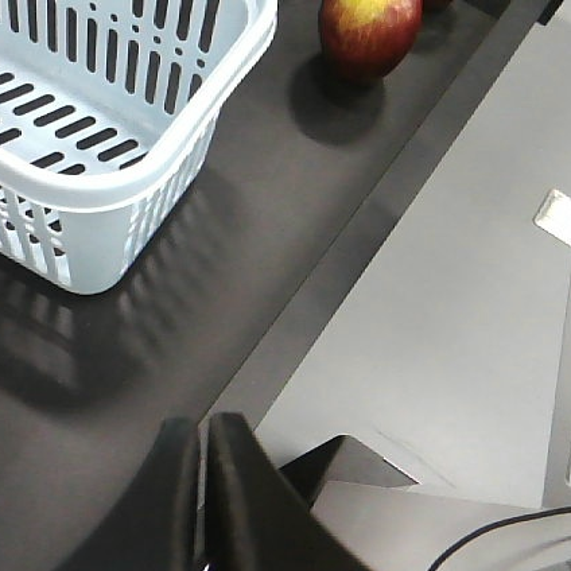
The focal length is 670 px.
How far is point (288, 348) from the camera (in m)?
0.411
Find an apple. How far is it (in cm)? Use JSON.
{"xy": [371, 30], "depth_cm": 48.2}
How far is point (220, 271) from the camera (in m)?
0.440
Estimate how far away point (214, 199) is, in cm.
46.8
